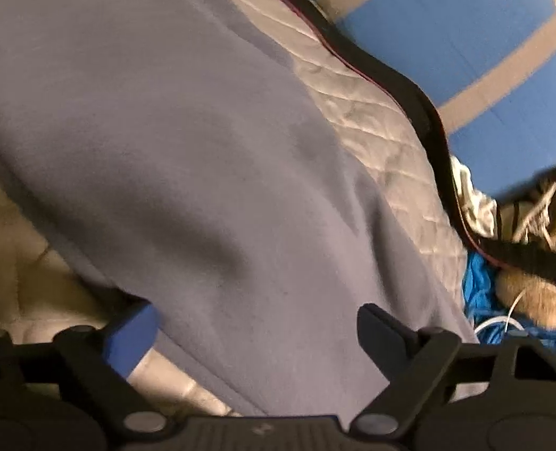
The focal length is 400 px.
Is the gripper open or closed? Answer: It is open.
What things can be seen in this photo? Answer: A grey cloth, a quilted cream-coloured surface, a long black strap with red edging, a blue and tan striped surface, some bright blue material, a white cord, and a black gripper.
If I'm looking through this camera, how far away is the grey-blue garment at pixel (134, 109)? Answer: The grey-blue garment at pixel (134, 109) is at a depth of 0.167 m.
How far apart are the surface at (138, 402) and the grey-blue garment at pixel (134, 109) in real space, point to point? Answer: The distance separating the surface at (138, 402) and the grey-blue garment at pixel (134, 109) is roughly 0.141 m.
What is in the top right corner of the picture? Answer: It is a blue surface with a tan stripe across it.
is the surface at (138, 402) closer than 0.05 m to the camera Answer: no
From where this photo was taken, how far away is the surface at (415, 296)? Answer: In camera coordinates, the surface at (415, 296) has a depth of 0.259 m.
